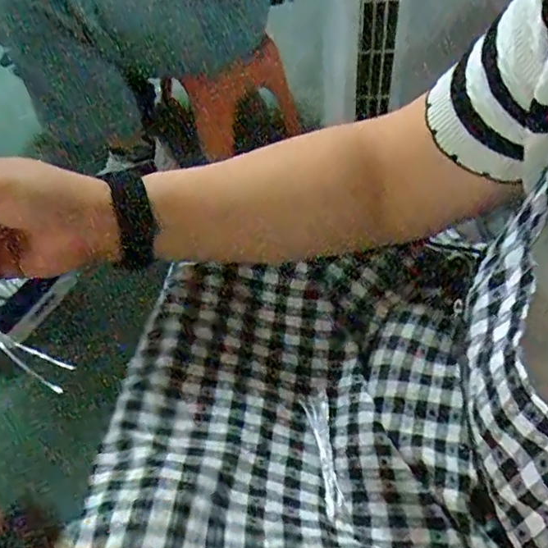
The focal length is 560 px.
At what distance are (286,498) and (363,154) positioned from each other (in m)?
0.252

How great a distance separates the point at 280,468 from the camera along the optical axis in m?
0.363

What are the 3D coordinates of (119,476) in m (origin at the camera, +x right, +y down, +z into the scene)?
(-0.093, 0.121, 0.333)

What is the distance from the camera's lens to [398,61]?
0.777m

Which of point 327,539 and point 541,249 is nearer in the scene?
point 541,249

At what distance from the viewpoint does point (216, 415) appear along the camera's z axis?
37.3cm

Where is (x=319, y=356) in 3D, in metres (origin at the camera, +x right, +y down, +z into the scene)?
(0.034, 0.061, 0.415)

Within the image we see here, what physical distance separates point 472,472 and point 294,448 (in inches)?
4.48

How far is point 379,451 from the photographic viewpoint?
0.354 m

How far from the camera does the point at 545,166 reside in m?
0.311

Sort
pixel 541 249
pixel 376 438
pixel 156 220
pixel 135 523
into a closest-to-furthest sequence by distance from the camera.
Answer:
1. pixel 541 249
2. pixel 135 523
3. pixel 376 438
4. pixel 156 220

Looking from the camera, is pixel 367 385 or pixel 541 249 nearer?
pixel 541 249

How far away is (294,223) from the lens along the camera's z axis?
435 mm

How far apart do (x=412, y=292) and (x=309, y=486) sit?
0.533 ft

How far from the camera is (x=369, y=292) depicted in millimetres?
431

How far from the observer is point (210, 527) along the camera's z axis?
31.1 cm

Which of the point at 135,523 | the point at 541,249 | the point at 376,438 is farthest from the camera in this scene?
the point at 376,438

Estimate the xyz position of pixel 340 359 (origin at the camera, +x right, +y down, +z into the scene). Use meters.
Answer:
(0.049, 0.063, 0.415)

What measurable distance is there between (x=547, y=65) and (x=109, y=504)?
0.331m

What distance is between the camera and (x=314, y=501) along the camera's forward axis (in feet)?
1.165

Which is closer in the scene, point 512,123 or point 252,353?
point 512,123

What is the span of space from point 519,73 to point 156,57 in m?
0.705

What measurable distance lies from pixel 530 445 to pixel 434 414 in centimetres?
14.9
